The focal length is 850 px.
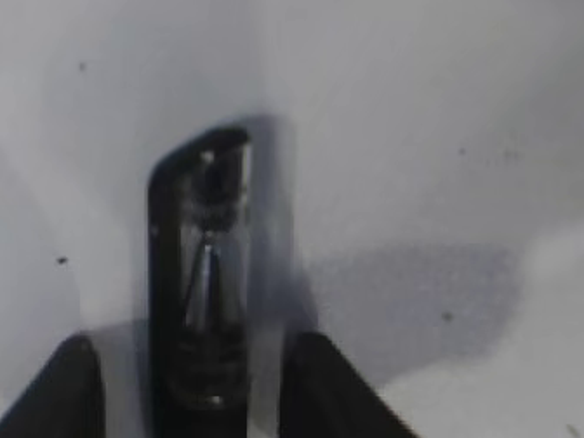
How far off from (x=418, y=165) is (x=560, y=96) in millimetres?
20

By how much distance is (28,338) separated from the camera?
0.384 ft

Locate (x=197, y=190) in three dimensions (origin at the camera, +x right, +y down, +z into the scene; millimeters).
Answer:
(-12, -4, 105)

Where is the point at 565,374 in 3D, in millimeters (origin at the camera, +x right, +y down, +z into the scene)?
(39, 22, 129)

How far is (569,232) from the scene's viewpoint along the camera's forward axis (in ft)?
0.40

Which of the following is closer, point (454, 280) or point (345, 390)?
point (345, 390)

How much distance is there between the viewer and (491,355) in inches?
4.99

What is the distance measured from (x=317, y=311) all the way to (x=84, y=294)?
0.03 m

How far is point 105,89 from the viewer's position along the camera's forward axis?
10.6 centimetres

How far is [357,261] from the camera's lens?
4.68 inches

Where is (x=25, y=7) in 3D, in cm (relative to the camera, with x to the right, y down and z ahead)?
(-3.3, -2.6, 10.1)

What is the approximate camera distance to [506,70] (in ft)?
0.37

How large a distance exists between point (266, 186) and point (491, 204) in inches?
1.19

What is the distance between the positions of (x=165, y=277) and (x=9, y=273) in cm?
2.3

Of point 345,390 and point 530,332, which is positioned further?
point 530,332

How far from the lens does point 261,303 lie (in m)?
0.12

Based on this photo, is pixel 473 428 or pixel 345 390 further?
pixel 473 428

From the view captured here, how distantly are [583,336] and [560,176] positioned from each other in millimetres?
25

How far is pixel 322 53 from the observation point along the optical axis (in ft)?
0.35

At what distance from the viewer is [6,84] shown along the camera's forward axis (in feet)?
0.34
